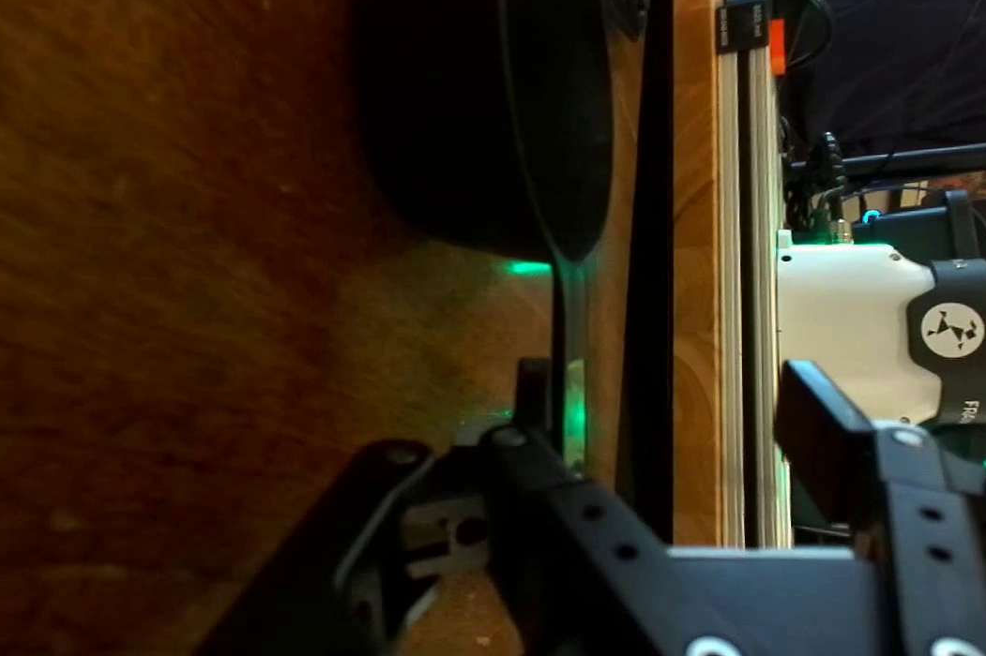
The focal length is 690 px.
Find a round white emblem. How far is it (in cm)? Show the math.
Position in the image: (950, 326)
Endpoints: (952, 303), (952, 357)
Span in the image = 357 - 303 = 54 px
Physical span ≈ 3.6 cm
Distance from the camera = focal length × physical span / span in the image = 690 × 3.6 / 54 = 46.0 cm
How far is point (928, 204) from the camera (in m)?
0.671
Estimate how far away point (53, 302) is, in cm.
8.7
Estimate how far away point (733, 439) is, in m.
0.466
